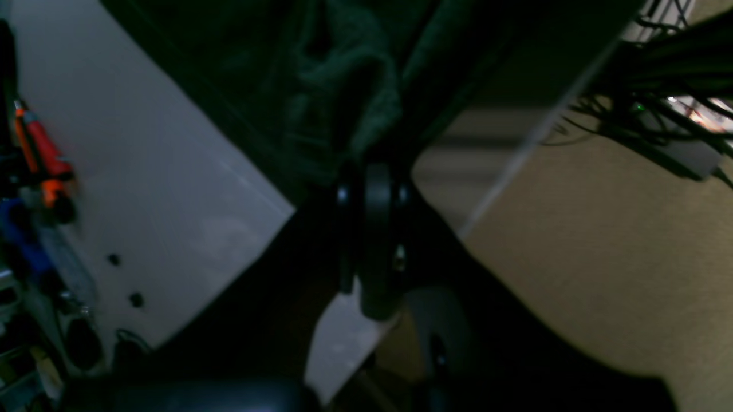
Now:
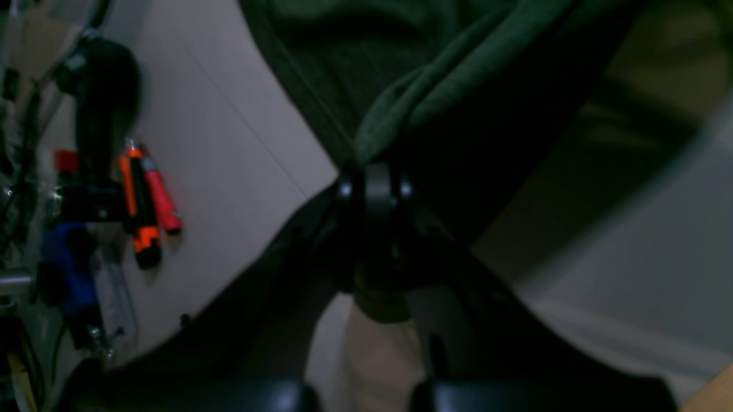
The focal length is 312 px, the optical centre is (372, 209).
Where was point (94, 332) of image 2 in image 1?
[65, 295]
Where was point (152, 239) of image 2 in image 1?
[56, 191]
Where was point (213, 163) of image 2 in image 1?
[68, 92]
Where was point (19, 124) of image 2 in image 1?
out of view
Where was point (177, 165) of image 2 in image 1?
[48, 108]
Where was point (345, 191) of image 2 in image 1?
on the gripper
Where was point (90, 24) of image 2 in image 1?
out of view
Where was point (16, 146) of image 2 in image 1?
out of view
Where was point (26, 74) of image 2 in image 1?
out of view
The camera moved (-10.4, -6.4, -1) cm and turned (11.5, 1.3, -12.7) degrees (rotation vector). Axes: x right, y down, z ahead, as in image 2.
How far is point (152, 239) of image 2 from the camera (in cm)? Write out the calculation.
Same point in image 1: (56, 191)
Lens distortion: small
Without the rotation = (56, 191) rotated by (-11.5, -1.3, 12.7) degrees = (51, 183)
Disparity in x = 51 − 152 = -101 px
Pixels from centre = 51 − 372 = -321 px
Depth = (focal length × move right − pixels from centre × move ahead) / disparity = (312 × (-10.4) − (-321) × (-1)) / (-101) = (-3244.8 − 321) / (-101) = -3565.8 / (-101) = 35.3 cm
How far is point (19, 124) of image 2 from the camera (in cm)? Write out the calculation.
Same point in image 1: out of view, so can't triangulate
Depth by eye ≈ 63.3 cm
